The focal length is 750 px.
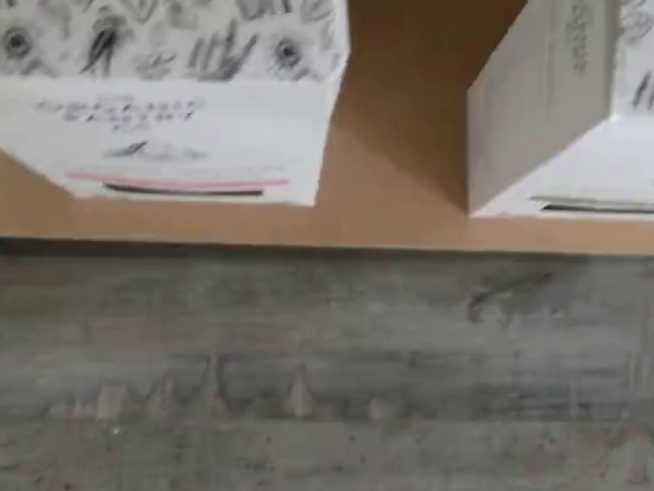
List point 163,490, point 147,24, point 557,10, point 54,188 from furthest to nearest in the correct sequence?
1. point 163,490
2. point 54,188
3. point 557,10
4. point 147,24

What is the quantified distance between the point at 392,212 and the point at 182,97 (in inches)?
7.36

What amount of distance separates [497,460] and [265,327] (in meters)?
0.15

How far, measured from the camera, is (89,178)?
320mm

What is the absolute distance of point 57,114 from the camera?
0.23 metres

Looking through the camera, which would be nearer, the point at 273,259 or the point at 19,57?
the point at 19,57

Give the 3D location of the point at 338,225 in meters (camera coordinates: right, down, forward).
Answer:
(0.006, -0.010, 0.383)

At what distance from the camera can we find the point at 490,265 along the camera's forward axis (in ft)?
1.49

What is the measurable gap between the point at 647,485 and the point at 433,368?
0.14 meters

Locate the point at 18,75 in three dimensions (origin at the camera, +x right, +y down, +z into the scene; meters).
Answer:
(-0.081, -0.044, 0.201)

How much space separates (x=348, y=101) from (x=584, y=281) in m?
0.18

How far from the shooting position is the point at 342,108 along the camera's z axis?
388 mm

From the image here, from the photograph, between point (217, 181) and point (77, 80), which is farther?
point (217, 181)

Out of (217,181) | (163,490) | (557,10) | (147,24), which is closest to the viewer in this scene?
(147,24)

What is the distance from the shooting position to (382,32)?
393mm

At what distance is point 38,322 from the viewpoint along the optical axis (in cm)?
43.8

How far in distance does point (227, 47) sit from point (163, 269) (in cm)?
26.2

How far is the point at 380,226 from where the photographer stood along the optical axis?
0.38m

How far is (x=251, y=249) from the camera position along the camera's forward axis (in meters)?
0.45

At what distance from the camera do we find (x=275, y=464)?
43.0 cm

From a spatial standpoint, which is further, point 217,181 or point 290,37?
point 217,181

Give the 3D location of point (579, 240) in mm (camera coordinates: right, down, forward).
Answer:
(127, -2, 385)

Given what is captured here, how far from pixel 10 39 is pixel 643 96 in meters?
0.17
